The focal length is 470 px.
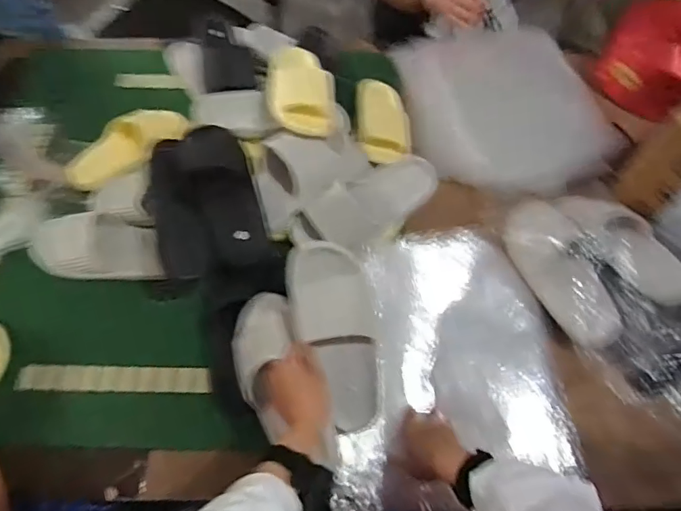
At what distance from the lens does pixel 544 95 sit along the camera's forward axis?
114.5 centimetres

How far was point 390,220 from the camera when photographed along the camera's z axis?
0.786 m

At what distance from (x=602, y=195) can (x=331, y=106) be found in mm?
547

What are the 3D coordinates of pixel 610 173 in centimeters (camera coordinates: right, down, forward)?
(50.9, -15.4, 87.0)

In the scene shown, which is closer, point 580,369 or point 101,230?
point 580,369

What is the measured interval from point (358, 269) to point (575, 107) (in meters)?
0.731

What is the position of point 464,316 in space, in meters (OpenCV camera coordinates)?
(0.208, 0.102, 0.782)

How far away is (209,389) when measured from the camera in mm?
748

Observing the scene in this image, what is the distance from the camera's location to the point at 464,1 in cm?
101.1

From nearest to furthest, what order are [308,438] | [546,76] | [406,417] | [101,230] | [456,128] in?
1. [308,438]
2. [406,417]
3. [101,230]
4. [456,128]
5. [546,76]

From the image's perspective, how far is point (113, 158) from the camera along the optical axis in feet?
3.021

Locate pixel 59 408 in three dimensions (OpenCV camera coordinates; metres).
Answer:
(-0.424, 0.232, 0.735)

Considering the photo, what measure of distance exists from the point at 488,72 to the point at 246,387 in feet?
3.694

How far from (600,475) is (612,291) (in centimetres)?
28.9

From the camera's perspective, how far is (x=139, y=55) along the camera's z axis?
1.037 m

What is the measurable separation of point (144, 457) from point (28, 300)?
348 mm

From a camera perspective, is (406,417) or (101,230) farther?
(101,230)

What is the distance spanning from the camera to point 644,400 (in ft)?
2.305

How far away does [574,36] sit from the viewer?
1271mm

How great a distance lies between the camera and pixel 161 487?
2.245 ft

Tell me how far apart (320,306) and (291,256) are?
7.8 centimetres

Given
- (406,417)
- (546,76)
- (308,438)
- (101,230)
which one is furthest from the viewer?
(546,76)

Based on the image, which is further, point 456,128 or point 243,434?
point 456,128
